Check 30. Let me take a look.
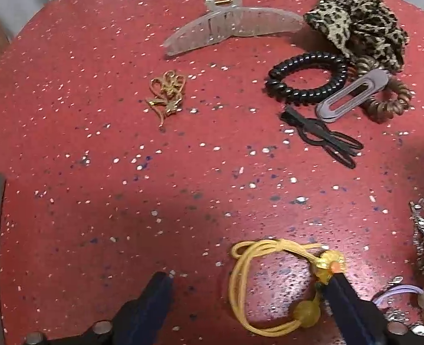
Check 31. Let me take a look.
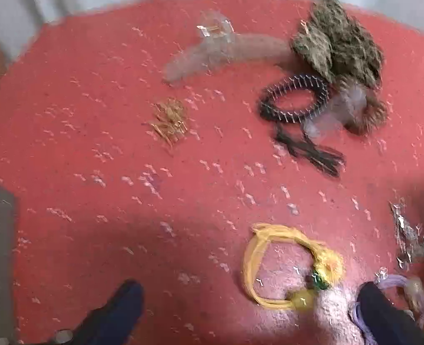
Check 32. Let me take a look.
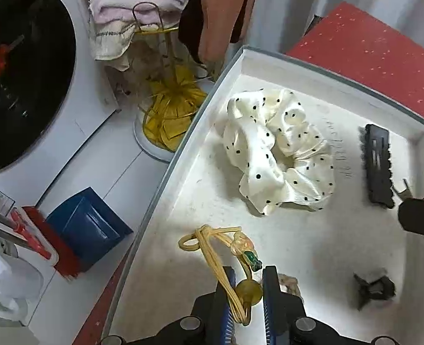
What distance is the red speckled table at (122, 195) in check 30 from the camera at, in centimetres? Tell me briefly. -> 14.9 cm.
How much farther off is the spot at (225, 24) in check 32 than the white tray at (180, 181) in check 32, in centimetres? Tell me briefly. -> Just about 26.9 cm.
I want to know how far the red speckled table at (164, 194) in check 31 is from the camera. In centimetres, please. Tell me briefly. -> That's 17.6 cm.
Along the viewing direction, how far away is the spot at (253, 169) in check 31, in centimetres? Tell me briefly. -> About 17.9 cm.
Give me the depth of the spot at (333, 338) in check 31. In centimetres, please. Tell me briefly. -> About 12.1 cm.
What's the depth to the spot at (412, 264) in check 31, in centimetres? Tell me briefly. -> Maybe 13.5 cm.
